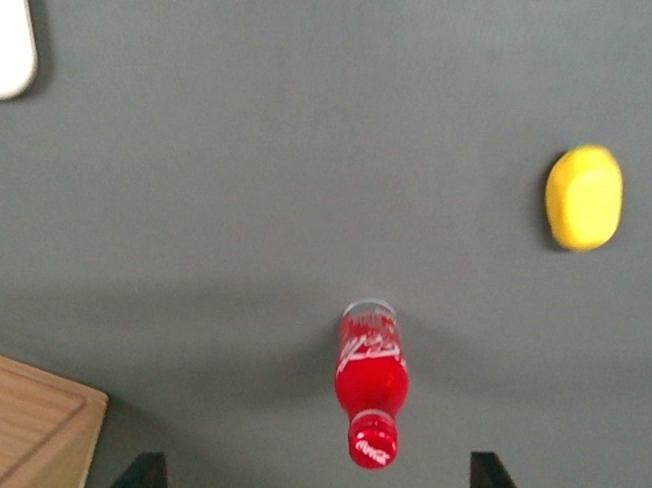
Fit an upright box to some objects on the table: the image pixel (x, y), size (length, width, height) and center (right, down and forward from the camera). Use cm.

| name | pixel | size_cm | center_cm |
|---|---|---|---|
| red coca-cola bottle | [371, 375] | [4.8, 4.0, 18.2] | [3.2, 8.5, 36.3] |
| yellow lemon | [584, 188] | [8.0, 5.1, 3.5] | [20.1, -3.7, 40.6] |

